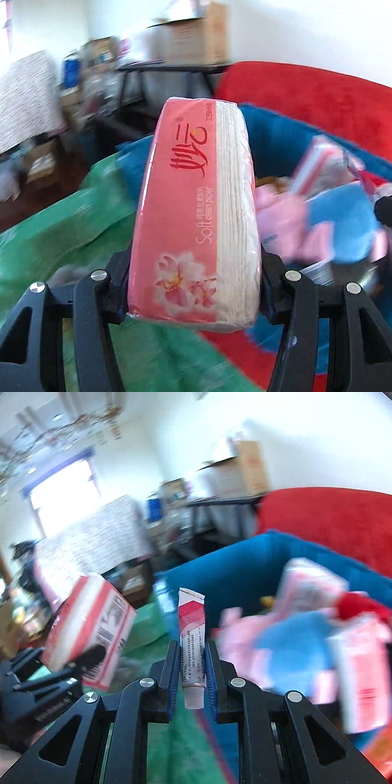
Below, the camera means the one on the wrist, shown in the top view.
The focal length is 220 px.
Width across the pink tissue pack at (194, 208), please. Measure in centimeters. No need to be exact. around 5 centimetres
depth from camera for the pink tissue pack at (194, 208)
Measure in centimeters. No need to be exact. around 9 centimetres
How far is it from the green cloth at (29, 257) over to the bin at (283, 131)? Measure in centimeters. No need to be exact. around 84 centimetres
